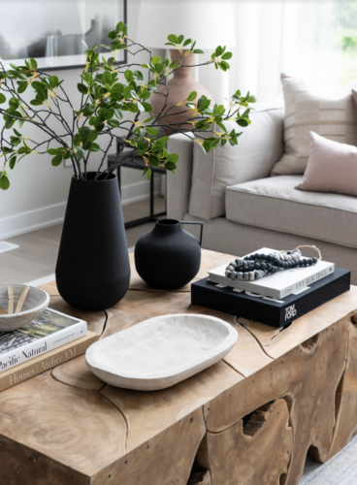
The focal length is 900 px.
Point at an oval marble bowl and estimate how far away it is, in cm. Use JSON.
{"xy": [161, 350], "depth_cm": 221.1}
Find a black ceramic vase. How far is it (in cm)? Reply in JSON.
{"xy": [93, 245], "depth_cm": 237.1}
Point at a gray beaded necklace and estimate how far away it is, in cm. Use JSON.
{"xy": [266, 265], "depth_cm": 251.9}
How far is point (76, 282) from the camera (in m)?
2.398
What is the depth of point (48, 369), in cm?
216.5
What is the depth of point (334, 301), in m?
2.585
